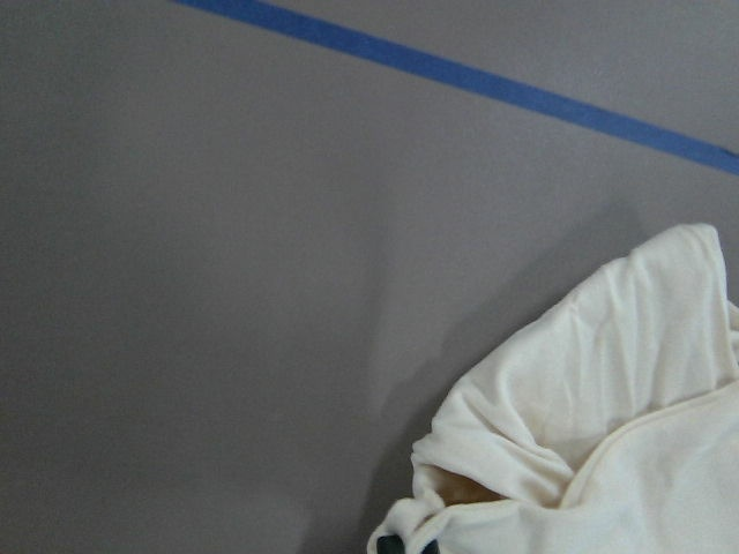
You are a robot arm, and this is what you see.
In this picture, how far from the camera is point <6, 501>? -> Approximately 0.164 m.
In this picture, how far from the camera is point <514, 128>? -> Approximately 0.210 m.
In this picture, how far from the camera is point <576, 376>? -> Approximately 0.188 m.
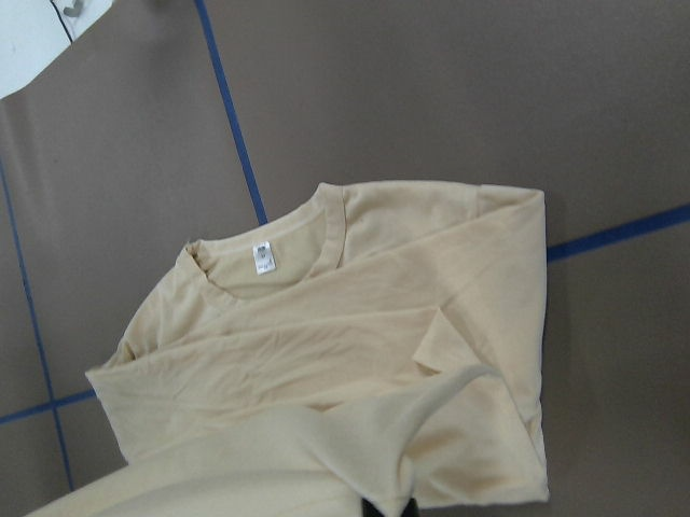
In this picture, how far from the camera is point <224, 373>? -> Approximately 0.477 m.
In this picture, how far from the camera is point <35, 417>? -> Approximately 0.651 m.
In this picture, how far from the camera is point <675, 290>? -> Approximately 0.302 m.
